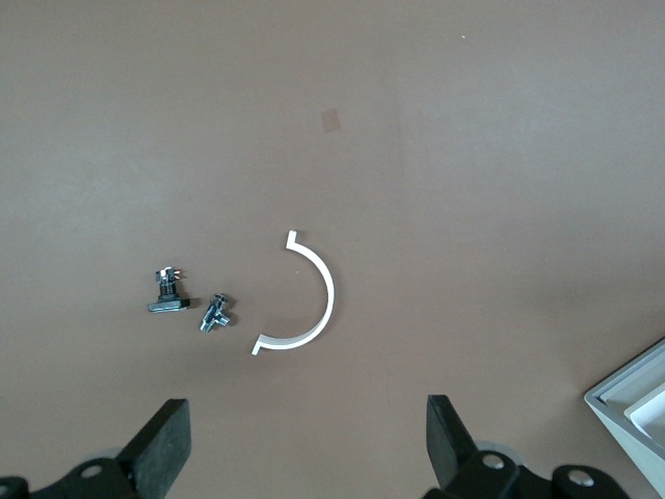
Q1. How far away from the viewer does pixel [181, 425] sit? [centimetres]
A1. Close to 14.4cm.

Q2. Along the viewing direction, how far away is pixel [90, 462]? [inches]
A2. Around 4.2in.

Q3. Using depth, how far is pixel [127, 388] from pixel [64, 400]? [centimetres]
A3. Best guess: 10.5cm.

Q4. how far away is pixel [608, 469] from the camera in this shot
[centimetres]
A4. I'd estimate 62.8cm.

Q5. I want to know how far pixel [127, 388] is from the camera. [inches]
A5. 24.9in from the camera.

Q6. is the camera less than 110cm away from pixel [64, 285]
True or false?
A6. True.

